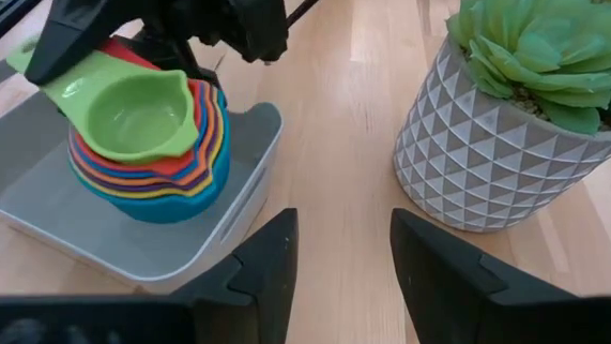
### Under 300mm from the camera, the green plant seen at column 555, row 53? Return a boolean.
true

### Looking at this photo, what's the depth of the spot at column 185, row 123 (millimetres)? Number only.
169

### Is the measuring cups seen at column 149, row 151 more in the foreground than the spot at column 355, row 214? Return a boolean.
true

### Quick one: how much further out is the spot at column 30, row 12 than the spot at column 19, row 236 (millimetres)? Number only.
156

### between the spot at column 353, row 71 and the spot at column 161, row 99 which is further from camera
spot at column 353, row 71

